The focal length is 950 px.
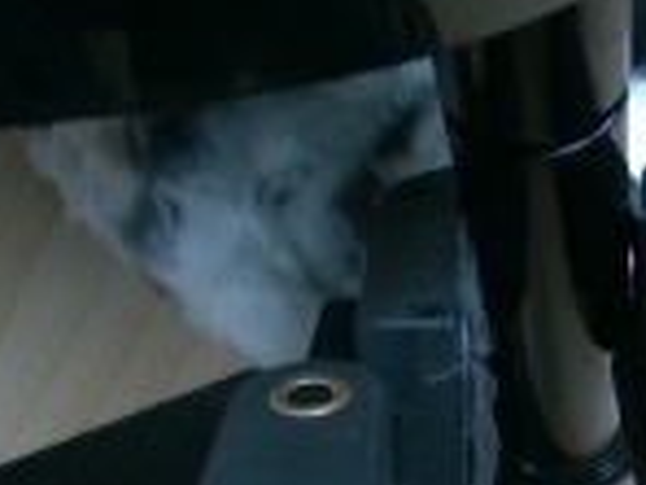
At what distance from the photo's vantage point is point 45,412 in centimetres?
16.8

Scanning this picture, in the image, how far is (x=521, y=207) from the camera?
3.56 inches

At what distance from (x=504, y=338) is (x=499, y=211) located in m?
0.017

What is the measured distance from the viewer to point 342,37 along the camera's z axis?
0.064 m

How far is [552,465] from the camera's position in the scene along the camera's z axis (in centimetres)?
11.3

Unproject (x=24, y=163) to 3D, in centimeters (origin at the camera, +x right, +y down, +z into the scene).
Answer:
(-5.9, -1.6, 20.4)

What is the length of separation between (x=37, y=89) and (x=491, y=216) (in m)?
0.046

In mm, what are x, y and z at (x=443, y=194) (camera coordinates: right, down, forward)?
(13, -5, 102)

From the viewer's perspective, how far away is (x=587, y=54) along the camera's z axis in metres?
0.080

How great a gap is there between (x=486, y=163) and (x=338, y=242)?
1.13 inches

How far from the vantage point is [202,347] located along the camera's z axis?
0.549 ft

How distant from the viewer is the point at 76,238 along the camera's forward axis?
18.9cm

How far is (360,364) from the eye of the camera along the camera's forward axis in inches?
3.23

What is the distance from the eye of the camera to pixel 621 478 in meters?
0.117

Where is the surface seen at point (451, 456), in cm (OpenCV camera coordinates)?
(1.2, 1.9, 8.3)
